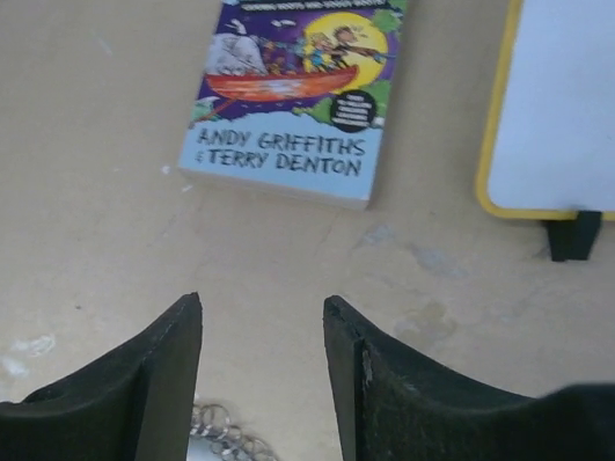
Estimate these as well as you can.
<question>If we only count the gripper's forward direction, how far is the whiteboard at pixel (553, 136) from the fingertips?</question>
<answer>130 millimetres</answer>
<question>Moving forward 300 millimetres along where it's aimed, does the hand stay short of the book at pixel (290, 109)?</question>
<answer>No</answer>
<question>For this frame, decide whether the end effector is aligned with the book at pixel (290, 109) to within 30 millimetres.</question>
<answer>No</answer>
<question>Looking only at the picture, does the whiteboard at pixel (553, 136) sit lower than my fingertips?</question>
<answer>No</answer>
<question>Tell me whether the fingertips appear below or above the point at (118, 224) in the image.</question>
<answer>Below</answer>
